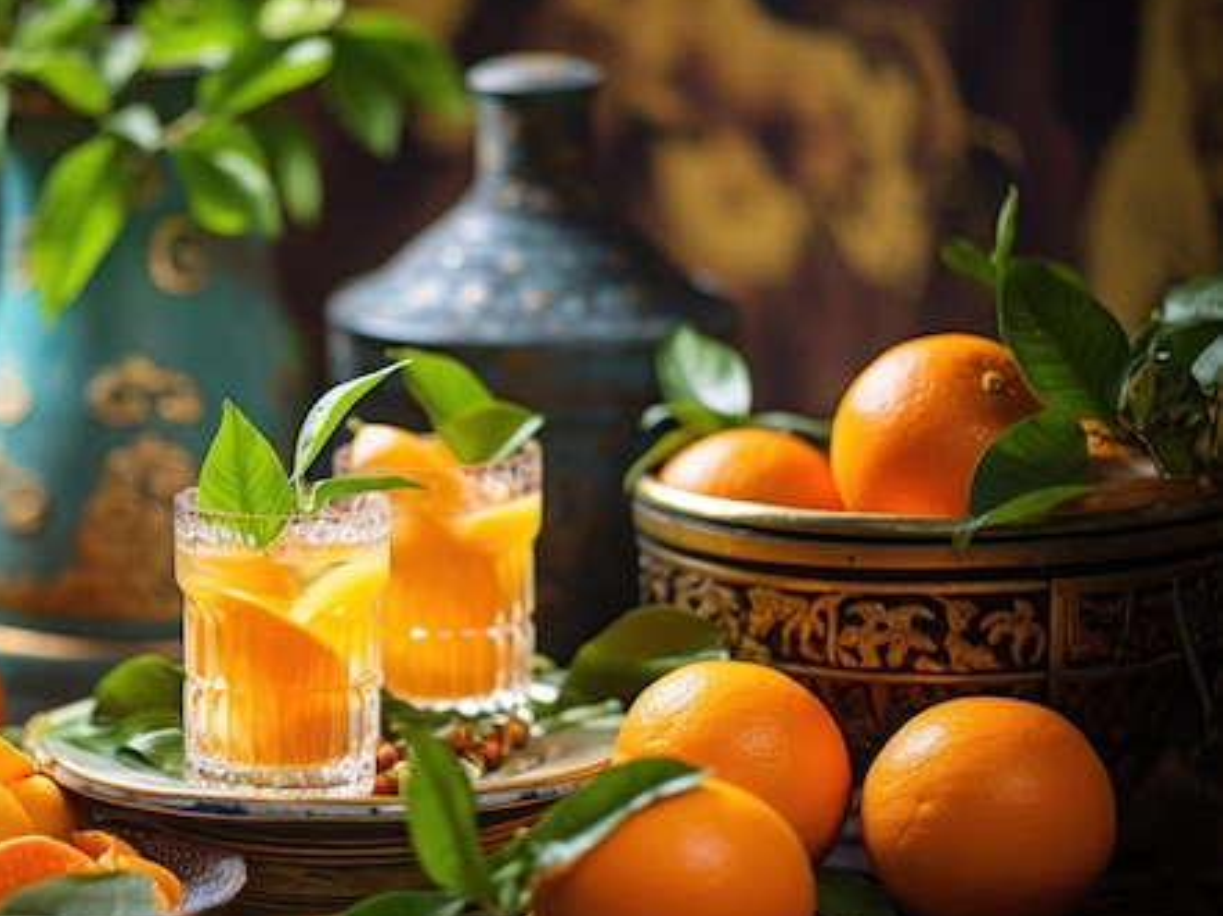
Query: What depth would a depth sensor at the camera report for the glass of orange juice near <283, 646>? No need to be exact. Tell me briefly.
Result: Approximately 4 feet.
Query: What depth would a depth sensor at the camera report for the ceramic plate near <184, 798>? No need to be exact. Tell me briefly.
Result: Approximately 4 feet.
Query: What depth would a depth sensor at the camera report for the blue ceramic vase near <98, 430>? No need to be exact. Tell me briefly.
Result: Approximately 5 feet.
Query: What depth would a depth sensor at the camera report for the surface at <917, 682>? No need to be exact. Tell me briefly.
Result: Approximately 4 feet.
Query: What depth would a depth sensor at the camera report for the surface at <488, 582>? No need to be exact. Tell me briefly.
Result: Approximately 4 feet.
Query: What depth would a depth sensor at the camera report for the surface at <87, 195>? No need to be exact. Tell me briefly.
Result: Approximately 5 feet.
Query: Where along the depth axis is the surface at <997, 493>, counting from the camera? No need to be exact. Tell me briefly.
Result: Close to 4 feet.
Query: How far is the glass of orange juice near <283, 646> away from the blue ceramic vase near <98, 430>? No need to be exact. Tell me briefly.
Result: 1 foot
